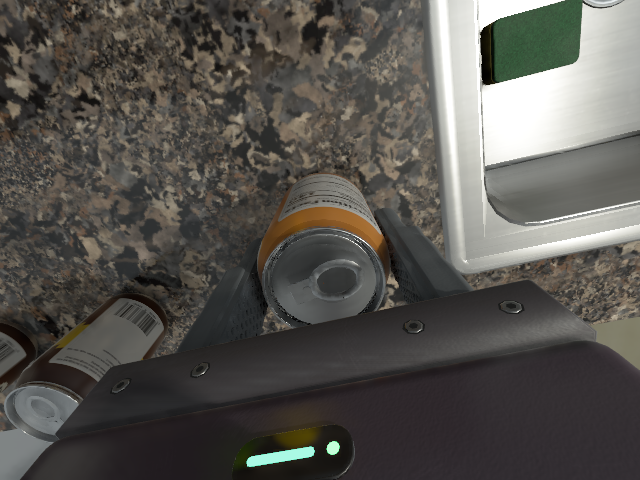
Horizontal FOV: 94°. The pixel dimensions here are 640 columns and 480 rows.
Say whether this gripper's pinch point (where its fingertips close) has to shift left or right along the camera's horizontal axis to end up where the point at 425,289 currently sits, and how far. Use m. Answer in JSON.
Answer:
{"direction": "right", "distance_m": 0.031}

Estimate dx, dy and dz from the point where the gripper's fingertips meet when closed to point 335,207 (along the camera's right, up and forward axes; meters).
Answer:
(0.004, 0.015, -0.050)

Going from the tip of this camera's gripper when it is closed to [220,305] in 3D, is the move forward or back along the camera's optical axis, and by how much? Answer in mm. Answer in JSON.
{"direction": "back", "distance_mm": 67}

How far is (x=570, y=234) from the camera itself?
273mm

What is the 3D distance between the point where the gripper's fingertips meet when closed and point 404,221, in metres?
0.115

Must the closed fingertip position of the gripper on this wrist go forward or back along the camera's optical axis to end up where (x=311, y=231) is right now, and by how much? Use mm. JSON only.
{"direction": "back", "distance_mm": 62}

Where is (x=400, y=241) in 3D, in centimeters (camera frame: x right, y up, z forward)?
(3.5, -0.1, 13.0)

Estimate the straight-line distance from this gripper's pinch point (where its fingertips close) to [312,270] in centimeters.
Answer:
5.4

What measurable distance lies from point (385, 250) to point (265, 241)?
0.056 m

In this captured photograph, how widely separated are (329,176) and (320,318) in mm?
98

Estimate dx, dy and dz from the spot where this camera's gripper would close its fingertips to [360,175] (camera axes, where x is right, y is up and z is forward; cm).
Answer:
(3.2, 5.6, 7.1)

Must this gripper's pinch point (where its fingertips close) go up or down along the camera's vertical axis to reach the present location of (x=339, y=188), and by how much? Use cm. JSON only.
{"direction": "up", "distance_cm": 3.0}

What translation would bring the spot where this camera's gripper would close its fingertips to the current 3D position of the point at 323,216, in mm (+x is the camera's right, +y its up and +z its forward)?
(-1, 11, -55)

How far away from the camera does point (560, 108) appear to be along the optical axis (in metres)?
0.392

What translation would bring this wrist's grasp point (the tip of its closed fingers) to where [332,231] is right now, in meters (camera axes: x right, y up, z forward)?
(0.003, 0.005, -0.057)

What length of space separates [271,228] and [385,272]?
0.057 m

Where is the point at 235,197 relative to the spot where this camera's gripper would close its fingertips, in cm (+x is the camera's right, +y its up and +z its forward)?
(-7.7, 3.8, 7.9)

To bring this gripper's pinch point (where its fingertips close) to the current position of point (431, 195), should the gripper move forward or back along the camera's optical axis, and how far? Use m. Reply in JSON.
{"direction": "forward", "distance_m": 0.077}

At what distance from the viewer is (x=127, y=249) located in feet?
0.931

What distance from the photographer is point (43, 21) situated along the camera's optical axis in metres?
0.218
